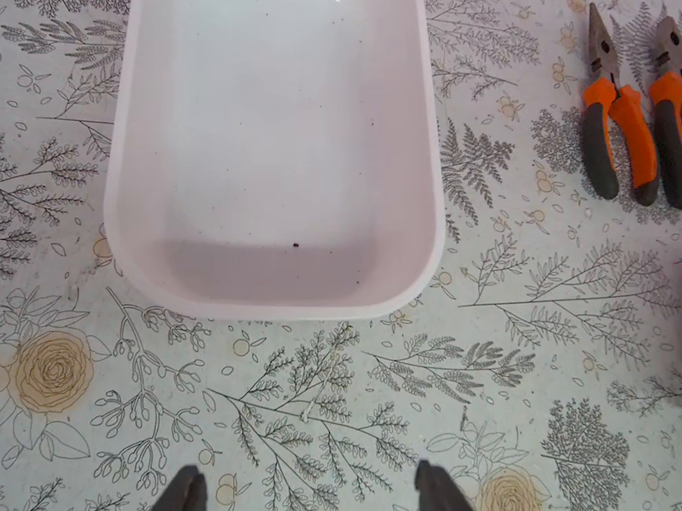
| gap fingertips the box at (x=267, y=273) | 7 in. |
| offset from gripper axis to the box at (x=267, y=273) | 1 in to the left, then 2 in down. |
